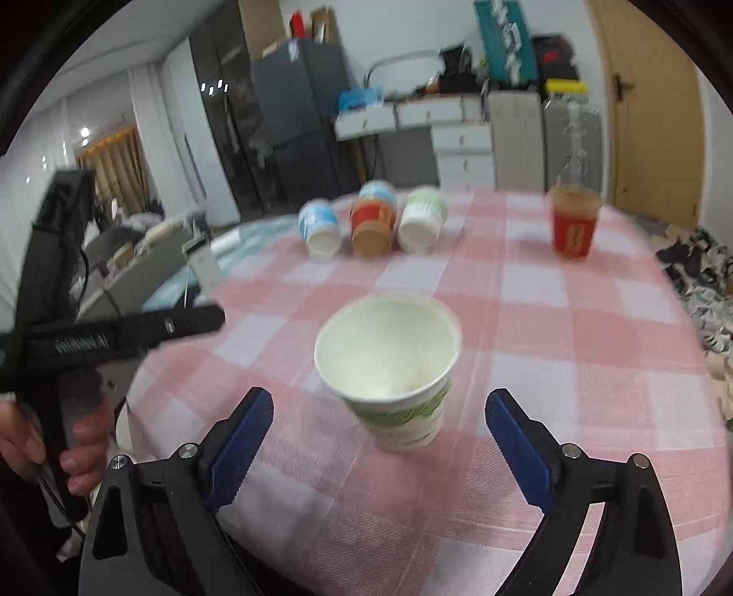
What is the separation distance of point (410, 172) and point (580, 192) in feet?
6.857

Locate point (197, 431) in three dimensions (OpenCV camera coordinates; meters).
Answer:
(-0.171, 0.109, 0.210)

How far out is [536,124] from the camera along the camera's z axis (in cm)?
109.8

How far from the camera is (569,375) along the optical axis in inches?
7.27

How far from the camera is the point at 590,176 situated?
1105mm

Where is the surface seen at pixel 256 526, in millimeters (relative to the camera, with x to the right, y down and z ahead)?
(-83, 144, 140)

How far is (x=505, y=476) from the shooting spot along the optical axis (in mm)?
143

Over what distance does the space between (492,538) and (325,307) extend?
28.2cm

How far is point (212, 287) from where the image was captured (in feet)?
2.037

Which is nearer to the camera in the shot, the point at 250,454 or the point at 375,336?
the point at 250,454

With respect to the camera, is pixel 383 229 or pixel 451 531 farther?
pixel 383 229

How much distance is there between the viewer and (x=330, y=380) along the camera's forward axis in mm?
132

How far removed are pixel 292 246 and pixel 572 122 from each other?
160.0 cm

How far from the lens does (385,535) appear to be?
5.11 inches

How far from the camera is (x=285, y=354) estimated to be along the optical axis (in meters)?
0.274

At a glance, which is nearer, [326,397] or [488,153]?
[326,397]

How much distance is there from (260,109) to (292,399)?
7.628 ft
